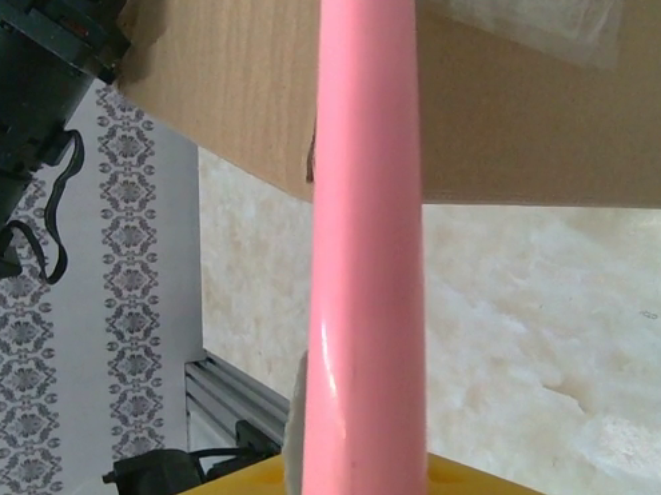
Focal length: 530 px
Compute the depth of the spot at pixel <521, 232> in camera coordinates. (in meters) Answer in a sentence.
Looking through the camera, the spot at pixel <521, 232> is about 0.256 meters away.
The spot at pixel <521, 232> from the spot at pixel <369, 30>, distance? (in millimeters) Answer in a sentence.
The estimated distance from the spot at pixel <369, 30> to the spot at pixel <521, 232> is 216 millimeters.
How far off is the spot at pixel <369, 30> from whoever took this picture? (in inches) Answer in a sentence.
The estimated depth of the spot at pixel <369, 30> from the camera is 2.3 inches.
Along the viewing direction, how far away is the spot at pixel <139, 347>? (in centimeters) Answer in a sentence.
The camera sees the spot at pixel <139, 347> at a depth of 73.0 centimeters.
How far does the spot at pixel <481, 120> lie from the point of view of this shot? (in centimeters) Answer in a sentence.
The distance between the lens and the spot at pixel <481, 120> is 10.7 centimeters.
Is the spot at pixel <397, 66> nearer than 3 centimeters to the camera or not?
Nope
